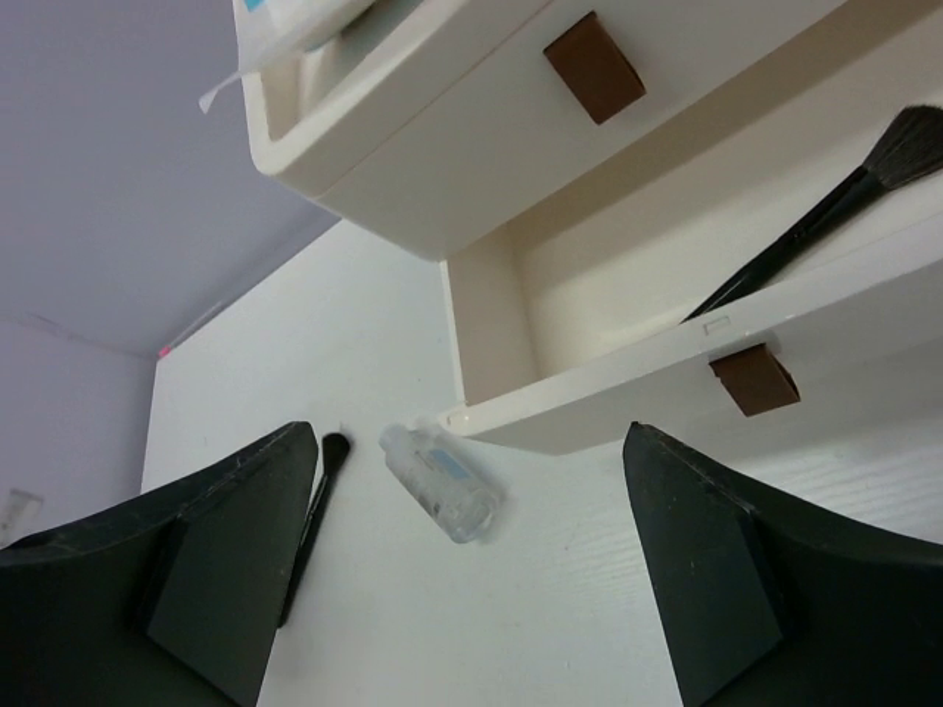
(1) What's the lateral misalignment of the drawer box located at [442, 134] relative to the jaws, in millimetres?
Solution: 10 left
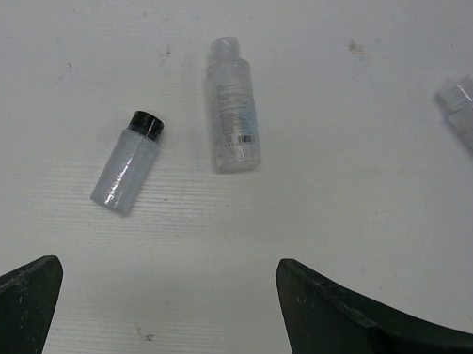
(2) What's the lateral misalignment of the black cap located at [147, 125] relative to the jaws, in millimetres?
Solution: 27 left
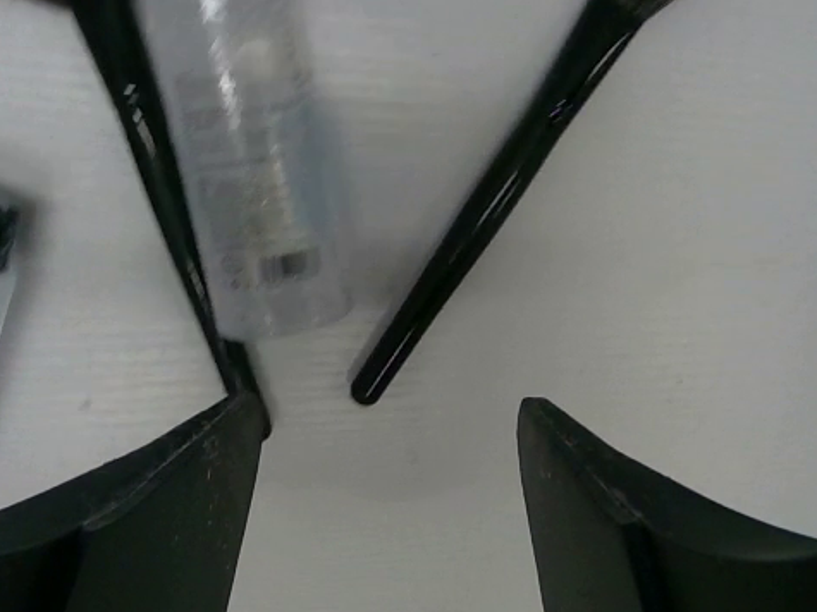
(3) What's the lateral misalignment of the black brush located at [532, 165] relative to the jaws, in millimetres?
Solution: 42 right
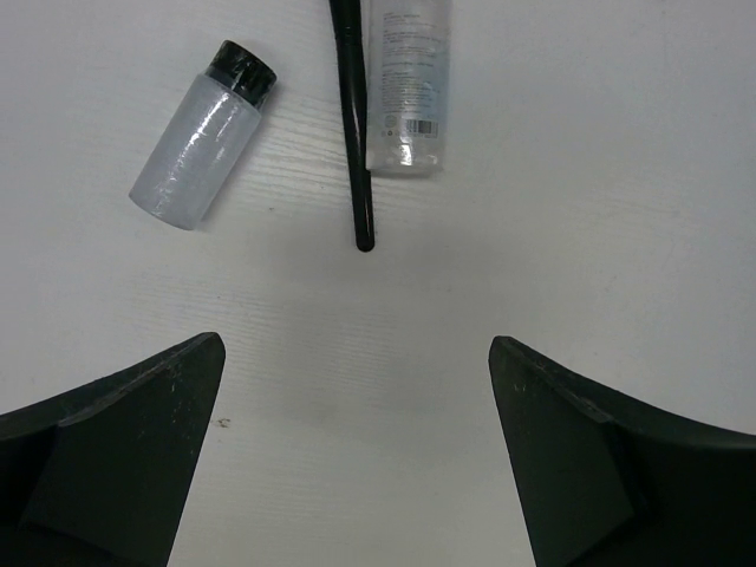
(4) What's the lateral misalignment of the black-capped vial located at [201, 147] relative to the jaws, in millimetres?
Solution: 76 left
